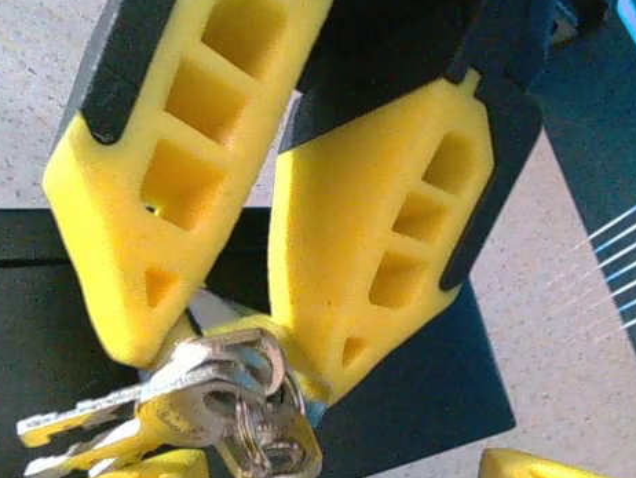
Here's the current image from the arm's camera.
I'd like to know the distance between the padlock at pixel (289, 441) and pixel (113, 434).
2.6cm
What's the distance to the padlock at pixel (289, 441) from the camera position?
7.7cm
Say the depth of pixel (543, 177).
63.1cm
